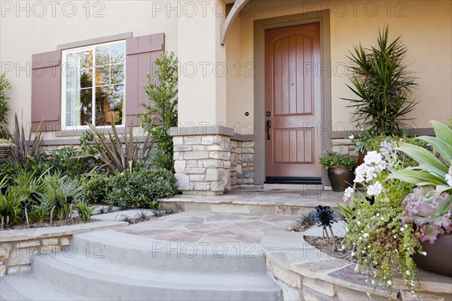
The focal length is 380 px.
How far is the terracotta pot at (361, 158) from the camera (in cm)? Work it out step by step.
Endpoints: (362, 150), (359, 165)
Physical span ≈ 18.9 cm
Span in the image = √((362 - 359)² + (165 - 150)²) = 15 px
Depth = focal length · physical span / span in the image = 380 · 18.9 / 15 = 478.8 cm
